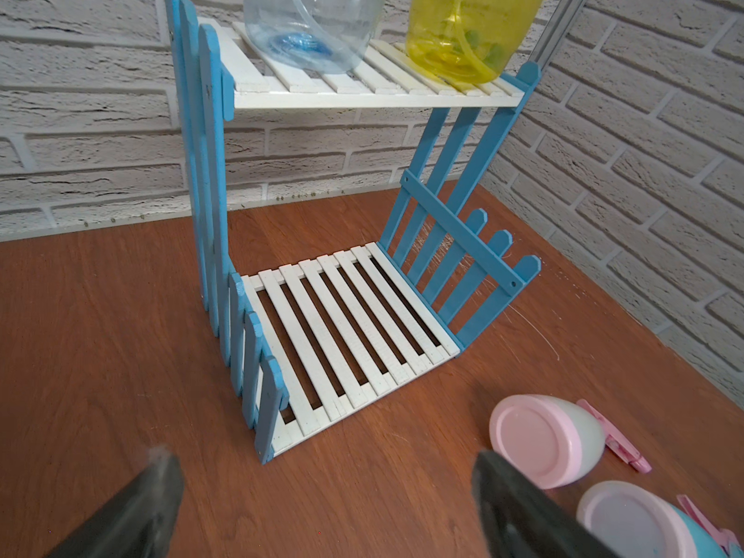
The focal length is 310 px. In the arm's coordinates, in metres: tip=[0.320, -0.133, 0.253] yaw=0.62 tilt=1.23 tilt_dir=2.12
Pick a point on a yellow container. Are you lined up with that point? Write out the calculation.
Yellow container: pixel (466, 39)
Spot straight below the gripper: (276, 552)
Error right in the picture ≈ 0.088 m
Error up in the picture ≈ 0.247 m
Picture right, in the arm's axes = (cos(yaw), sin(yaw)) = (cos(0.62), sin(0.62)) = (0.814, 0.581)
Picture up, in the arm's axes = (-sin(yaw), cos(yaw)) = (-0.581, 0.814)
Move = error right × picture right + error up × picture up = 0.088 × (0.814, 0.581) + 0.247 × (-0.581, 0.814) = (-0.072, 0.252) m
New position = tip + move = (0.320, -0.133) + (-0.072, 0.252) = (0.248, 0.119) m
Length of the move = √((-0.072)² + 0.252²) = 0.262 m
Lined up (within 0.02 m)? 0.262 ≥ 0.02, so no
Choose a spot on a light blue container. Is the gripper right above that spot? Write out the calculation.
Light blue container: pixel (644, 526)
Spot straight below the gripper: (276, 552)
Error right in the picture ≈ 0.311 m
Error up in the picture ≈ 0.014 m
Picture right, in the arm's axes = (cos(yaw), sin(yaw)) = (cos(0.62), sin(0.62)) = (0.814, 0.581)
Picture up, in the arm's axes = (-sin(yaw), cos(yaw)) = (-0.581, 0.814)
Move = error right × picture right + error up × picture up = 0.311 × (0.814, 0.581) + 0.014 × (-0.581, 0.814) = (0.245, 0.192) m
New position = tip + move = (0.320, -0.133) + (0.245, 0.192) = (0.565, 0.059) m
Length of the move = √(0.245² + 0.192²) = 0.311 m
Lined up (within 0.02 m)? 0.311 ≥ 0.02, so no
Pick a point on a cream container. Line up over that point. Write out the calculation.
Cream container: pixel (539, 445)
Spot straight below the gripper: (276, 552)
Error right in the picture ≈ 0.248 m
Error up in the picture ≈ 0.076 m
Picture right, in the arm's axes = (cos(yaw), sin(yaw)) = (cos(0.62), sin(0.62)) = (0.814, 0.581)
Picture up, in the arm's axes = (-sin(yaw), cos(yaw)) = (-0.581, 0.814)
Move = error right × picture right + error up × picture up = 0.248 × (0.814, 0.581) + 0.076 × (-0.581, 0.814) = (0.158, 0.206) m
New position = tip + move = (0.320, -0.133) + (0.158, 0.206) = (0.478, 0.073) m
Length of the move = √(0.158² + 0.206²) = 0.260 m
Lined up before the move (within 0.02 m)? 0.260 ≥ 0.02, so no
